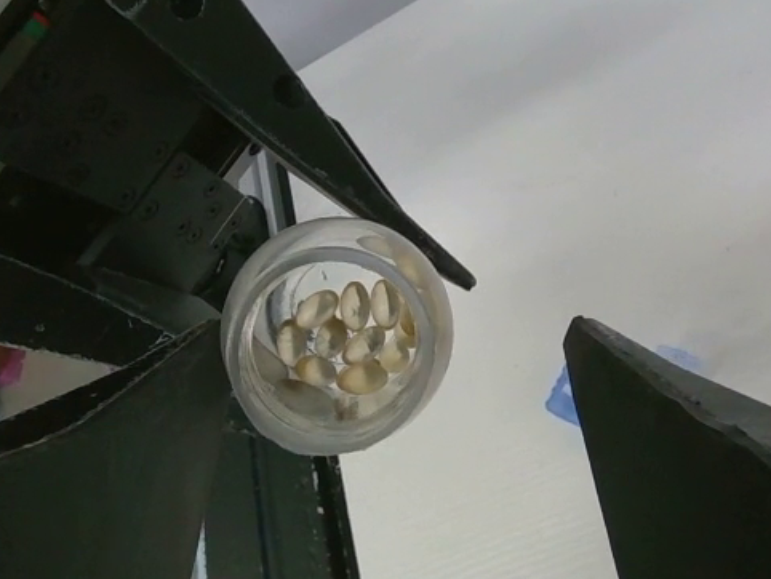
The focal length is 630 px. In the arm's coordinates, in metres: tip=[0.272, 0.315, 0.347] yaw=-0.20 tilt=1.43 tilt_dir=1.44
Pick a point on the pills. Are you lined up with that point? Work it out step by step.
Pills: at (344, 336)
Where the gripper would land if lowered vertically: (615, 507)
Error right in the picture ≈ 0.004 m
Error up in the picture ≈ -0.015 m (measured parallel to the ground, though from here the point appears above the landing spot)
Picture right, in the arm's axes = (cos(yaw), sin(yaw)) = (cos(-0.20), sin(-0.20)) = (0.980, -0.199)
Picture up, in the arm's axes = (-sin(yaw), cos(yaw)) = (0.199, 0.980)
Move = error right × picture right + error up × picture up = 0.004 × (0.980, -0.199) + (-0.015) × (0.199, 0.980) = (0.001, -0.015) m
Goal = tip + move = (0.272, 0.315) + (0.001, -0.015) = (0.273, 0.300) m
Length of the move = √(0.001² + (-0.015)²) = 0.015 m
Lined up (within 0.02 m)? 0.015 < 0.02, so yes
